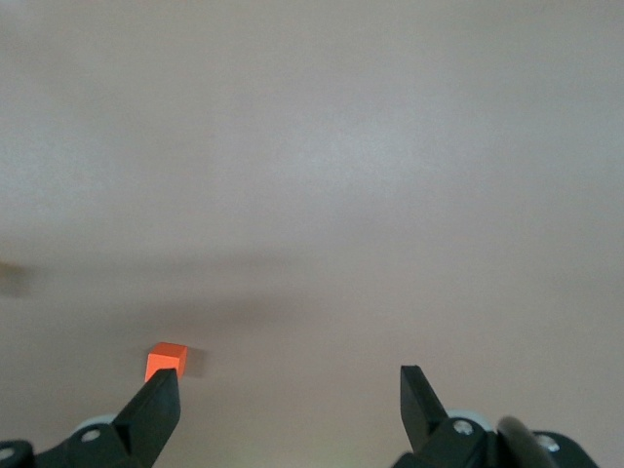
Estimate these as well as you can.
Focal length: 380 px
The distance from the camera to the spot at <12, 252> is 62.0 cm.
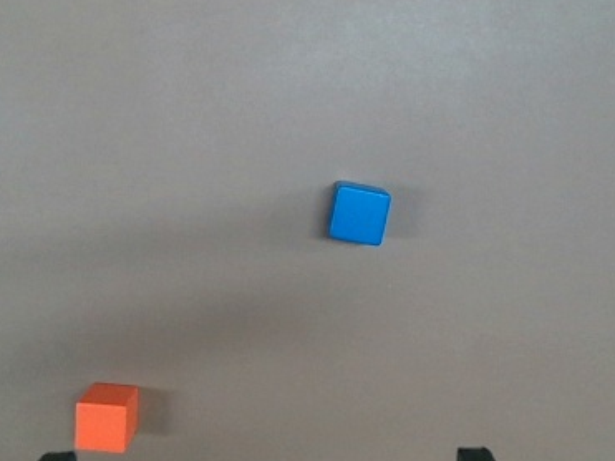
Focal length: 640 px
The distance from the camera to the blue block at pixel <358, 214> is 59.4 cm.
